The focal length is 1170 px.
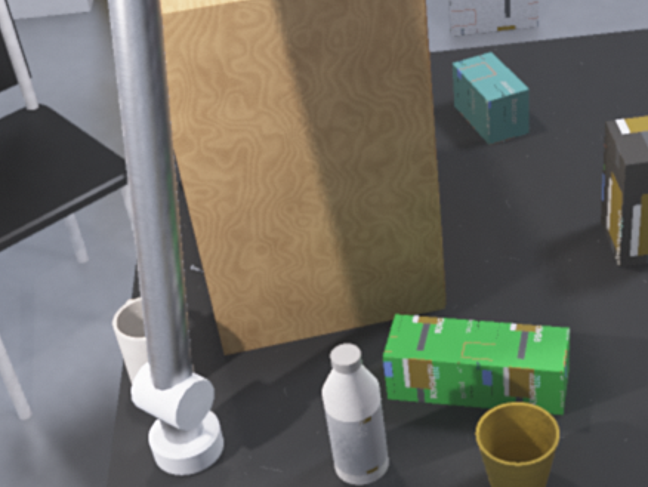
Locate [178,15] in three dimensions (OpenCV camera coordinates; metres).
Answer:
(-0.140, -0.220, 1.160)

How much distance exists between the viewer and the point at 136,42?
41.02 inches

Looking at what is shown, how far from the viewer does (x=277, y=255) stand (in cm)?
135.9

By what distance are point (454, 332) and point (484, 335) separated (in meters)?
0.034

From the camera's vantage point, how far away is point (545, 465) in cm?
116.6

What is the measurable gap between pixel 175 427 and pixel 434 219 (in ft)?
1.243

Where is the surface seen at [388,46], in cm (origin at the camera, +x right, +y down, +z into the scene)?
(6.7, -20.3, 121.9)

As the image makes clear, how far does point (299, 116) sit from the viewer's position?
1251 mm

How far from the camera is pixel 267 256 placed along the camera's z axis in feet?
4.454

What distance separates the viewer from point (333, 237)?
1357 millimetres

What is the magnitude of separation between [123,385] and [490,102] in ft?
2.158

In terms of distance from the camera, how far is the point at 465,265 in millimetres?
1515

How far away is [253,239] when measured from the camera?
4.393 ft

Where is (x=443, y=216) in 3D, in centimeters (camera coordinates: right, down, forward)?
(16.3, -3.7, 160.1)

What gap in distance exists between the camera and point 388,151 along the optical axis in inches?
51.11
